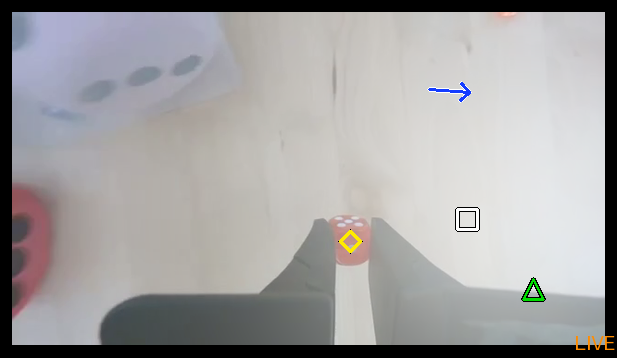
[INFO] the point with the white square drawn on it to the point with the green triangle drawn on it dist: 2.3 in.
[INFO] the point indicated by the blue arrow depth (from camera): 7.2 in.
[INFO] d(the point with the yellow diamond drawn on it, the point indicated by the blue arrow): 5.7 in.
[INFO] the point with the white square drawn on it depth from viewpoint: 7.1 in.
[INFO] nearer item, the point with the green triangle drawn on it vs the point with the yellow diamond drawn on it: The point with the yellow diamond drawn on it.
